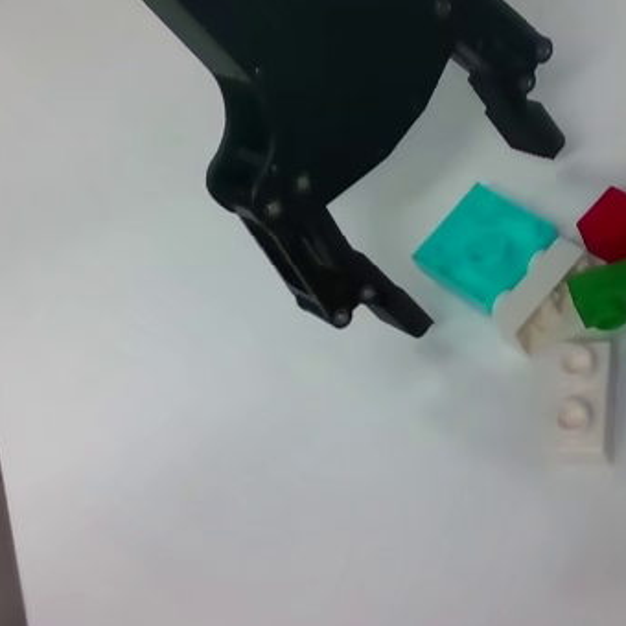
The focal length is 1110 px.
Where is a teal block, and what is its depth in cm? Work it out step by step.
Position in the image: (485, 242)
Opposite edges: (447, 288), (522, 204)
Apparent size = √((522 - 447)² + (288 - 204)²) = 113 px
True size ≈ 3.4 cm
Distance from the camera = focal length · true size / apparent size = 1110 · 3.4 / 113 = 33.4 cm
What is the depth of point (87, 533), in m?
0.352
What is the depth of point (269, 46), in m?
0.246
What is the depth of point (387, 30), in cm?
25.8
